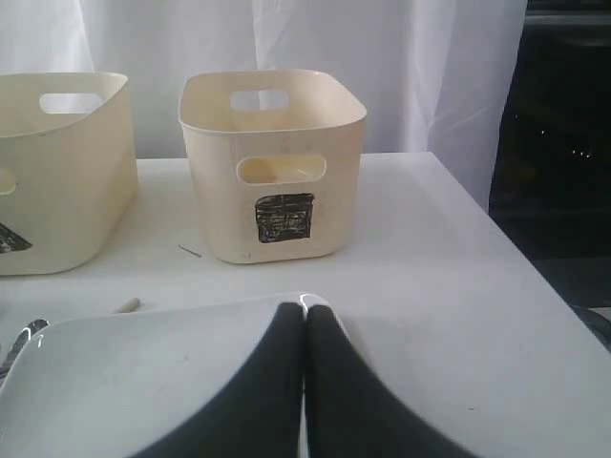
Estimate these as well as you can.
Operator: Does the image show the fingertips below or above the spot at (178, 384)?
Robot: Above
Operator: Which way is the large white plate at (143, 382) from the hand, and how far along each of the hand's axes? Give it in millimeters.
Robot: Left by 112 mm / down by 162 mm / forward by 173 mm
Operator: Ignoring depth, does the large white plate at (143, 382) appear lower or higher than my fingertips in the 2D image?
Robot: Lower
